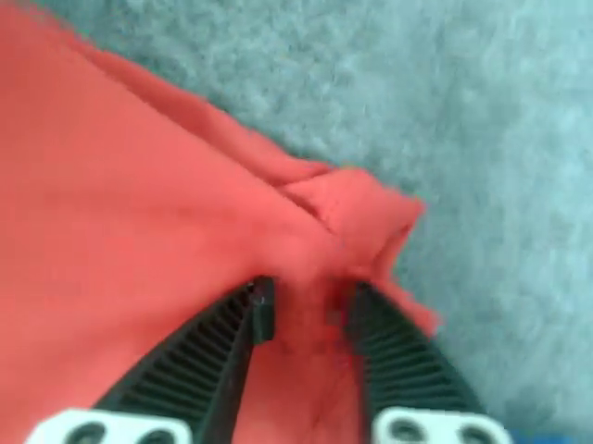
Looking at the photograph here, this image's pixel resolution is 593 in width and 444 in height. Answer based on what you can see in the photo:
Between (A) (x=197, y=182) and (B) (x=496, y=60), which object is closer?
(A) (x=197, y=182)

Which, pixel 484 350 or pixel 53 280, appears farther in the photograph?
pixel 484 350

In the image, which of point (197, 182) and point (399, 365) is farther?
point (197, 182)

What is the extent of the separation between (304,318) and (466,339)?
0.237ft

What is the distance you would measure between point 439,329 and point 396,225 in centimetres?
5.2

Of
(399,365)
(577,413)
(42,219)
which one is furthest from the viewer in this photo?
(577,413)

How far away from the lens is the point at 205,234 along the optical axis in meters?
0.123

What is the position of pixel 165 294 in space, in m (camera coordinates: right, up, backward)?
(-0.041, -0.021, -0.122)

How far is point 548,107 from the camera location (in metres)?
0.163

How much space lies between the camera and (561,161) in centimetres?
16.6

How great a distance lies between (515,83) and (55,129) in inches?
6.10

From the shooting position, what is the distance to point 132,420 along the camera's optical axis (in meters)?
0.066

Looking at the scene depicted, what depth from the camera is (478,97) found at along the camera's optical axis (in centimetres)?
15.4

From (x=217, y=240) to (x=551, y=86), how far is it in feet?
0.459

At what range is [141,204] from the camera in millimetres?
118

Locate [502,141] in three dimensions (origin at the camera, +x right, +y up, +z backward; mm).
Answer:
(75, 31, -159)

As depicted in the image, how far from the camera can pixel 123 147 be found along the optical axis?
0.114m

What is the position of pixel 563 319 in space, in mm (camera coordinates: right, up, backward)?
(107, -40, -174)

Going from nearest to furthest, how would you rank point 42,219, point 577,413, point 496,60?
1. point 42,219
2. point 496,60
3. point 577,413

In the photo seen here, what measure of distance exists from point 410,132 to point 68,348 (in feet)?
0.418

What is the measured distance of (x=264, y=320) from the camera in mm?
116

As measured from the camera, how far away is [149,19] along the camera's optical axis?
123 mm

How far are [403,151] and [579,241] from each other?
0.087 m
